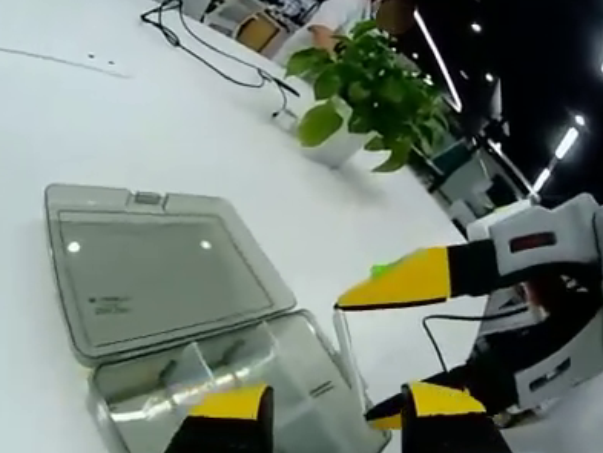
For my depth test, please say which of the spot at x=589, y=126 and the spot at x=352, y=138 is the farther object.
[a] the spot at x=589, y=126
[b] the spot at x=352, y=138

[a] the spot at x=589, y=126

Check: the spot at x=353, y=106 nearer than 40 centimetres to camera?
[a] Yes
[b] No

[b] No

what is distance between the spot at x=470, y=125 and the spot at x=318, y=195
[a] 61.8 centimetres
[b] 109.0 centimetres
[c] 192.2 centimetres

[c] 192.2 centimetres

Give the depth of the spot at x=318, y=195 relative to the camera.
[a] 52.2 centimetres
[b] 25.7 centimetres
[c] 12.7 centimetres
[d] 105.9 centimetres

[a] 52.2 centimetres

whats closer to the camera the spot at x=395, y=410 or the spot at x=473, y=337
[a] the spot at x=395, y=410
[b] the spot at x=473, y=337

[a] the spot at x=395, y=410

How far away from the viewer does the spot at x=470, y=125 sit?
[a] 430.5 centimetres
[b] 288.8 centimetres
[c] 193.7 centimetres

[c] 193.7 centimetres

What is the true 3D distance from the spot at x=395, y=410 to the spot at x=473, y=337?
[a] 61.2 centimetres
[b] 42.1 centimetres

[a] 61.2 centimetres

